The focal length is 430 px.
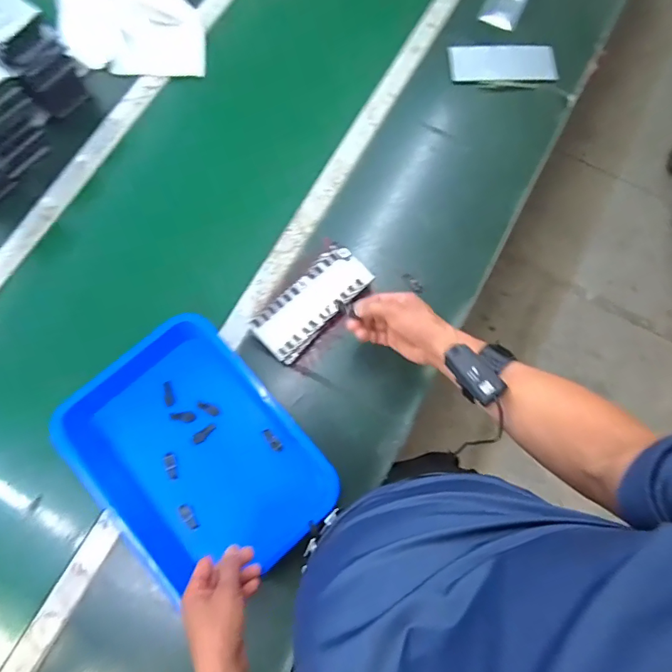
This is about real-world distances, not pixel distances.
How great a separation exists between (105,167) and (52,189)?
104mm

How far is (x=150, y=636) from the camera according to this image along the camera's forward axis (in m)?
0.621

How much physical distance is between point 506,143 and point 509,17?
23.8cm

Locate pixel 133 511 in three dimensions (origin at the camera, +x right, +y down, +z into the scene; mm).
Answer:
(-287, 249, 616)

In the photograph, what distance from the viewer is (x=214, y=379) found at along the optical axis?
2.204 ft

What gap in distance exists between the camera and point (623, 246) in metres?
1.531

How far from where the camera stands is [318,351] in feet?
2.286

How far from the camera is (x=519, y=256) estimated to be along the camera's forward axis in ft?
4.807

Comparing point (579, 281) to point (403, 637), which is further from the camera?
point (579, 281)

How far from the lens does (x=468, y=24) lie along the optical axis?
84.5 cm

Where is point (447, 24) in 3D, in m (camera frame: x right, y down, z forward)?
(0.218, -0.608, 0.846)

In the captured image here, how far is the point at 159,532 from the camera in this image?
61.6 cm

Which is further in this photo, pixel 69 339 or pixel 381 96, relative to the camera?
pixel 381 96

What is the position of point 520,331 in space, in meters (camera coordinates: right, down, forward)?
(0.636, -0.016, 1.496)

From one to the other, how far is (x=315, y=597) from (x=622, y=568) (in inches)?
10.12

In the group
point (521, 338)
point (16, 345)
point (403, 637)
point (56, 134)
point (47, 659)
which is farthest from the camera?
point (521, 338)

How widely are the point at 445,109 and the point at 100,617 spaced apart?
103.1 cm

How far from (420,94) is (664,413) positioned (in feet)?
4.488

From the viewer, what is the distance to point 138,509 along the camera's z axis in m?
0.619

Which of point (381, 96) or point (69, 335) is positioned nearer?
point (69, 335)

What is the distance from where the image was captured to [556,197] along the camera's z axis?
60.57 inches

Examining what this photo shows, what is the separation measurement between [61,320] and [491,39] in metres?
0.935

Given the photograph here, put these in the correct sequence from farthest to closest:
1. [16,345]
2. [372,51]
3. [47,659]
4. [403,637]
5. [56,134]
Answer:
[372,51]
[56,134]
[16,345]
[47,659]
[403,637]
